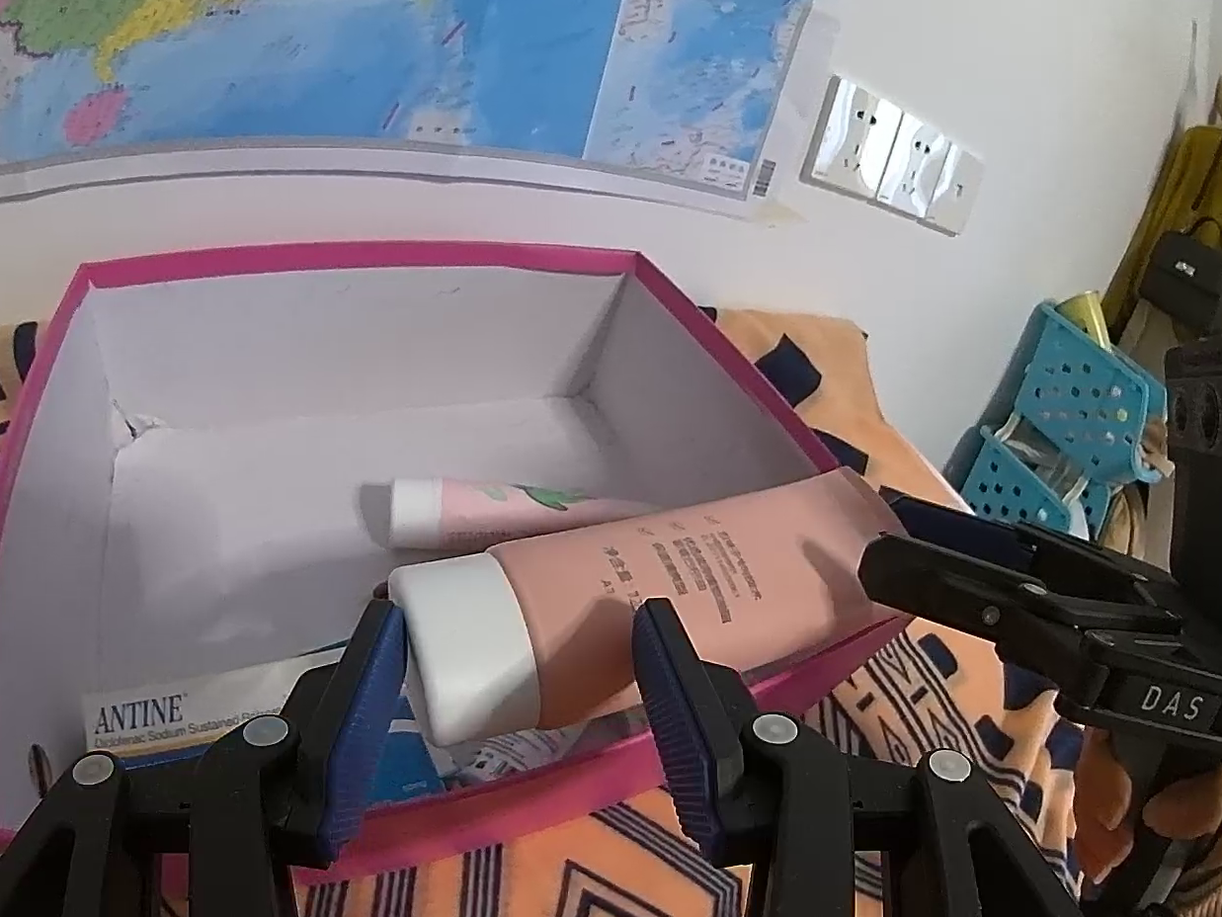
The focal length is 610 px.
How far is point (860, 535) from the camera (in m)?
0.165
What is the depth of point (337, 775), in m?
0.071
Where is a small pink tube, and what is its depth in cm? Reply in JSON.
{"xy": [434, 514], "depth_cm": 25.7}
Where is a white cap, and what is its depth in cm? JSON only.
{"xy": [472, 661], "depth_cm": 11.3}
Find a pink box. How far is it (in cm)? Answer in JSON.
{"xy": [214, 411], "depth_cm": 29.6}
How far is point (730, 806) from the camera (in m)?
0.065
